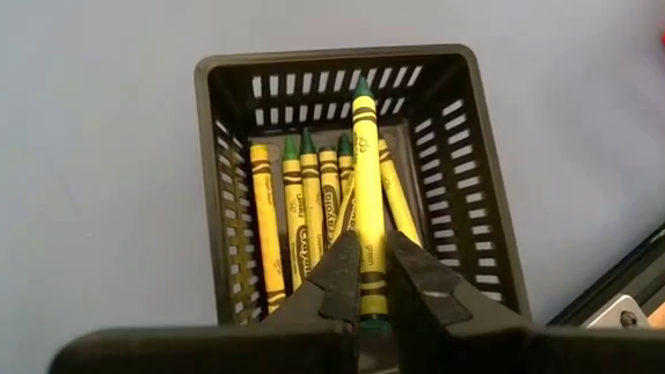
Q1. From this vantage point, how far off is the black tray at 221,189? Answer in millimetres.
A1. 137 mm

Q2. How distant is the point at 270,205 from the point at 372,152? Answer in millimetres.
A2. 73 mm

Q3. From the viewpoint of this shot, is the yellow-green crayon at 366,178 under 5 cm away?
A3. nope

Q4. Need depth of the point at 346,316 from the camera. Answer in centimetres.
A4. 6 cm

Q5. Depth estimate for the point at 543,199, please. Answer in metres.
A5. 0.21 m

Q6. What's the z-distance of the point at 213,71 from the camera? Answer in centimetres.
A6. 14 cm

